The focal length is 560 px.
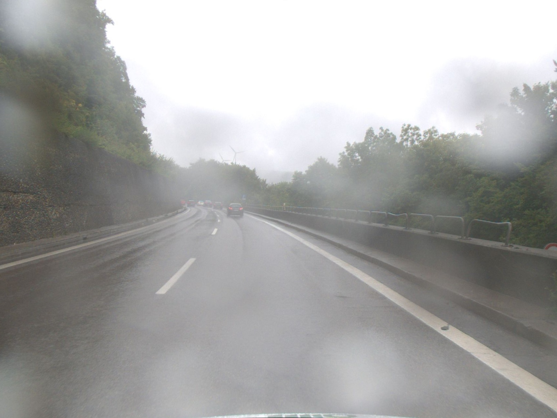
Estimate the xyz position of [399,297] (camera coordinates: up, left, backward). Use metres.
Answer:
(-1.41, -2.03, -9.41)

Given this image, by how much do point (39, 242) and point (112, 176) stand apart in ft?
50.5

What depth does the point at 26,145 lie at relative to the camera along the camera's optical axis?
1981cm

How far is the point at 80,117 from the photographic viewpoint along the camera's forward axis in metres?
48.6

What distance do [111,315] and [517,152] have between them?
29520 mm

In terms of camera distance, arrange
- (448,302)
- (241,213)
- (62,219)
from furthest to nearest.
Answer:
(241,213), (62,219), (448,302)

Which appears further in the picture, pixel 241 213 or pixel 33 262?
pixel 241 213

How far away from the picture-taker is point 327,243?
73.7ft

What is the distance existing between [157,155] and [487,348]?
49348 mm

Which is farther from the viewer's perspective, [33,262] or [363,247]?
[363,247]

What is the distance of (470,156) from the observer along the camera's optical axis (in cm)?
3630

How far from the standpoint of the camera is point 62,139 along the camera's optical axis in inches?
965

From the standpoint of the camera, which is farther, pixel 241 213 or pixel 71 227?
pixel 241 213

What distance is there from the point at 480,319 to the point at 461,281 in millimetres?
2738

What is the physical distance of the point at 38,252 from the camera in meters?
16.3

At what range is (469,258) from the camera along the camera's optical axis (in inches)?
407

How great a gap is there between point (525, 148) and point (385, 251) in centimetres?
2132

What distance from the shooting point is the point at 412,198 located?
44566 mm

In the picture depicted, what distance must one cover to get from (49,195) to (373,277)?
13856mm

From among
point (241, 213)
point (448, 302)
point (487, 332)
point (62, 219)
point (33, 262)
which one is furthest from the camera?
point (241, 213)

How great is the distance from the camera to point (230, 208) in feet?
206

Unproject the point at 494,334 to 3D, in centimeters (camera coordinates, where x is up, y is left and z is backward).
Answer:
(-146, -264, -683)

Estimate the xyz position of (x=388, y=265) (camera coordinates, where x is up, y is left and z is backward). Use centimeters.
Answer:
(-127, -259, -1327)
